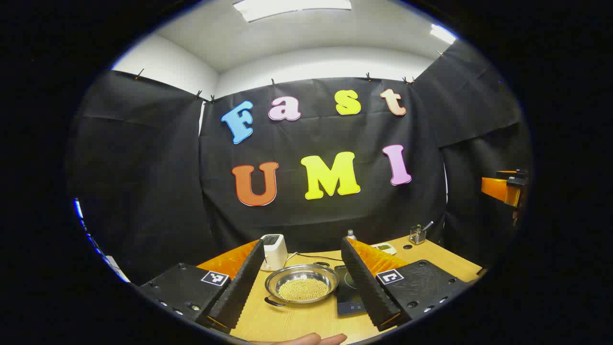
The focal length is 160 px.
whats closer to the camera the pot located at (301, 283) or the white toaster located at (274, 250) The pot is closer to the camera.
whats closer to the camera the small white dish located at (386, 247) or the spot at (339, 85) The small white dish located at (386, 247) is closer to the camera.
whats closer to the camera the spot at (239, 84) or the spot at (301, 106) The spot at (301, 106) is closer to the camera.
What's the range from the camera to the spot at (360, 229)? About 0.859 m.
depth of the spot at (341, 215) Estimated at 0.886 m.
